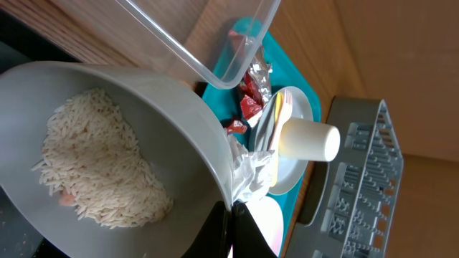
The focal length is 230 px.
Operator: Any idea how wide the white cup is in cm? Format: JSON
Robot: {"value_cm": 6.2}
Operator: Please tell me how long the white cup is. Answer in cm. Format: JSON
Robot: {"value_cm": 9.4}
